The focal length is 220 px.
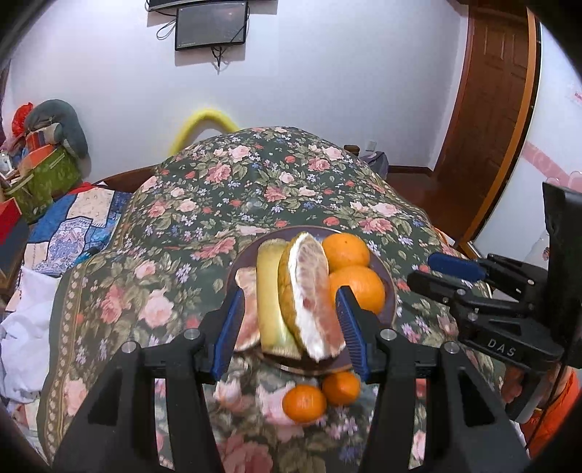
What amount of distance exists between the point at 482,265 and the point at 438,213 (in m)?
1.789

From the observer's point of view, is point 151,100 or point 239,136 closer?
point 239,136

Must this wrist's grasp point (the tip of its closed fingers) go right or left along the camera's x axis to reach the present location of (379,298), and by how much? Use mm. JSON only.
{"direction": "right", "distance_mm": 82}

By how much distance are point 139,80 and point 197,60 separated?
1.194 ft

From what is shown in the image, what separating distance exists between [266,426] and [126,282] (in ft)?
0.751

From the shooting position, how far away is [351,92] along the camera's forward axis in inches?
51.10

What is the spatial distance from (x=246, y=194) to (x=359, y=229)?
0.241 m

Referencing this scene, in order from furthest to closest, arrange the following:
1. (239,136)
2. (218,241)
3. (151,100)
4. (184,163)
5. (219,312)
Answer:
(151,100)
(239,136)
(184,163)
(218,241)
(219,312)

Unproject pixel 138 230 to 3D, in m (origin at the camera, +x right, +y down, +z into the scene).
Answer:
(-0.307, -0.008, 0.374)

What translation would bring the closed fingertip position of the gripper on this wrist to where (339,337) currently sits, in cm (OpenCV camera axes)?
(4.0, 4.9, 3.6)

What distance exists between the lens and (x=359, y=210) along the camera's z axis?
0.410 m

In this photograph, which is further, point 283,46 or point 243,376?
point 283,46

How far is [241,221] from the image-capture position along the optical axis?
394 mm

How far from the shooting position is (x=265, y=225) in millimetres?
385

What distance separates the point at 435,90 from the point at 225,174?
2.053 m

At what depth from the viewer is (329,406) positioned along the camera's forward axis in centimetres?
15.4

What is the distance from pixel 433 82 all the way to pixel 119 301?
2.312 metres

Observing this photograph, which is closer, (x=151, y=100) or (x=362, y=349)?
(x=362, y=349)

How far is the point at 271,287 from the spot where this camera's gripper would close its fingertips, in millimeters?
60

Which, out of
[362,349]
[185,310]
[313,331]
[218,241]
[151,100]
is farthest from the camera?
[151,100]

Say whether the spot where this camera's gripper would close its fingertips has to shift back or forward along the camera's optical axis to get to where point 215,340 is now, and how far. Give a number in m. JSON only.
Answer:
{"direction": "back", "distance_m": 0.055}

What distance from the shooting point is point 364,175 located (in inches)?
22.21

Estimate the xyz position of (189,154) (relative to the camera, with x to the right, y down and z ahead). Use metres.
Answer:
(-0.276, -0.218, 0.534)

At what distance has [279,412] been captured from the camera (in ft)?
0.489

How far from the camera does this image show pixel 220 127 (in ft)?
4.010

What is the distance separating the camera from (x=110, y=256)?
0.868 ft

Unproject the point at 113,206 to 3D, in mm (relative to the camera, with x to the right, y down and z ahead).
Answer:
(-661, -103, 632)
